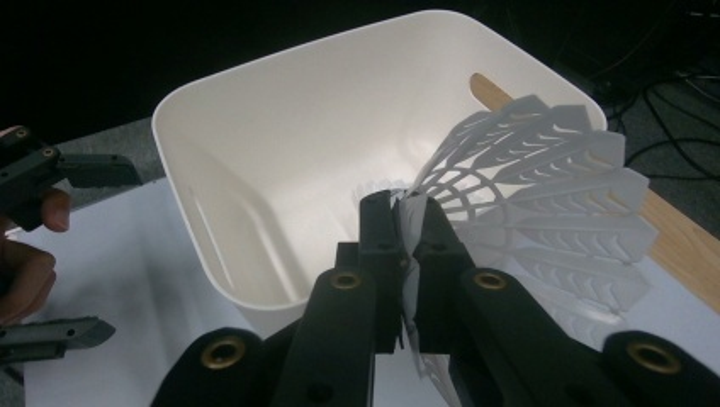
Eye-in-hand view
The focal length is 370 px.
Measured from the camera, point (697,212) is 112.7 centimetres away.
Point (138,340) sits 29.7 centimetres from the camera.
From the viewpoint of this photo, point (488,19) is 135.0 centimetres away.
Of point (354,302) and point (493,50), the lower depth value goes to point (354,302).
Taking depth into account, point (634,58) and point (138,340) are 151.8 centimetres apart.
